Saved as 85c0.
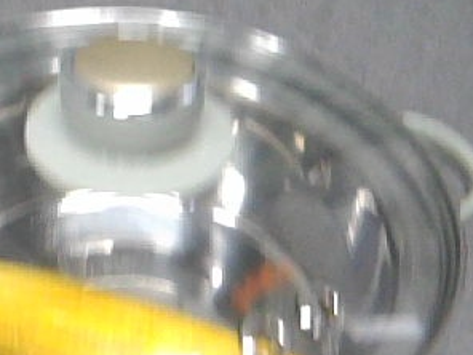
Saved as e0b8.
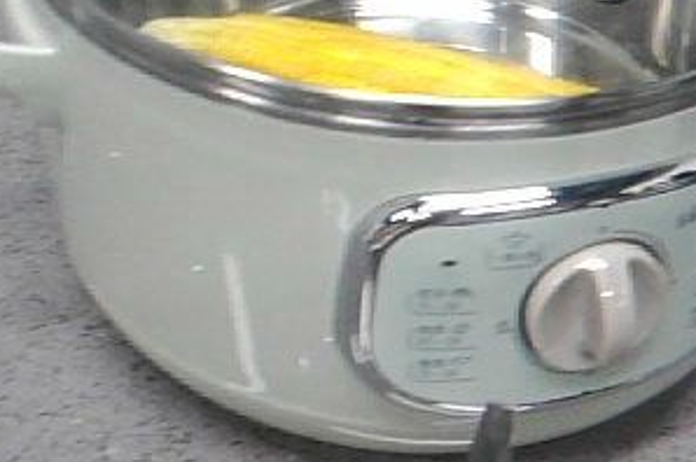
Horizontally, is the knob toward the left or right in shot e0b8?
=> Right
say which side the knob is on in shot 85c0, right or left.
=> Left
